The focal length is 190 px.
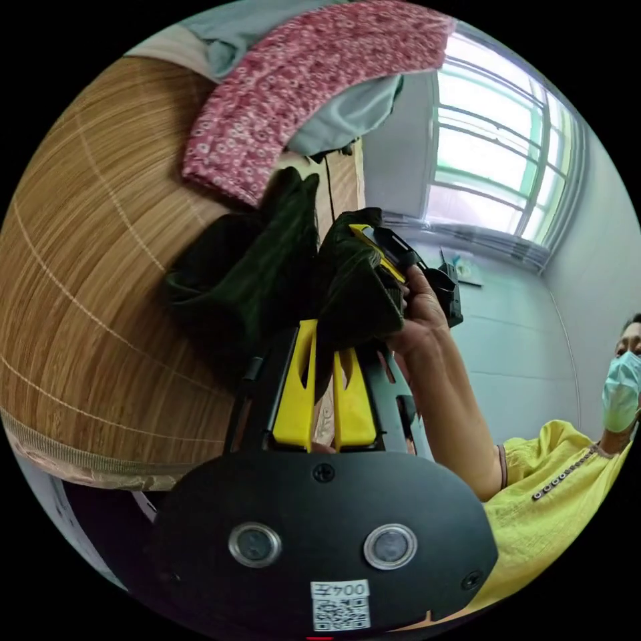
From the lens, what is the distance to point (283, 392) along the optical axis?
7.6 cm

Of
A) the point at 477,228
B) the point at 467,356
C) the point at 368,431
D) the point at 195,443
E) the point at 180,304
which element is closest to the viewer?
the point at 368,431

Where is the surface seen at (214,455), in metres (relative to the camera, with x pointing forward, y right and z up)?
(0.171, -0.130, -0.153)

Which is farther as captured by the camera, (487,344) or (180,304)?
(487,344)

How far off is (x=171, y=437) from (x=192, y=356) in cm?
8.1

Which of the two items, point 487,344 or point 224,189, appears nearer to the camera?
point 224,189

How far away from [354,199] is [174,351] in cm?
101.1

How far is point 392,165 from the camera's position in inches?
53.48

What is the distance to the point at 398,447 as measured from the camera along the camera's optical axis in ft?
0.185

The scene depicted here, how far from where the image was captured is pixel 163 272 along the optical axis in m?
0.114

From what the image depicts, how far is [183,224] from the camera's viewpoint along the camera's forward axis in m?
0.122

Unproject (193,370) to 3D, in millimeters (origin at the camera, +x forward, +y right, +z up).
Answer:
(153, -124, -43)

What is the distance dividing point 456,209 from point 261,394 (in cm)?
258.5

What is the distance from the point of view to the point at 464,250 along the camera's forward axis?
75.88 inches

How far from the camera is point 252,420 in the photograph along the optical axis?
0.210 feet

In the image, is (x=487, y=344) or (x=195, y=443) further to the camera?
(x=487, y=344)

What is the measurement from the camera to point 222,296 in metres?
0.127

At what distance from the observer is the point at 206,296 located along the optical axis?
119 millimetres

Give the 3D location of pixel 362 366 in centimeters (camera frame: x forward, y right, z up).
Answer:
(8.9, 1.9, -1.9)

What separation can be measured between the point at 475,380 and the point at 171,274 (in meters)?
1.837

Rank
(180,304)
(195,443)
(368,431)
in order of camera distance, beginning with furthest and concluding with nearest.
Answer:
(195,443)
(180,304)
(368,431)

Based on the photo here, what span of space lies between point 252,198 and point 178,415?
0.241 m

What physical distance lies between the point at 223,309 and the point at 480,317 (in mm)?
2170
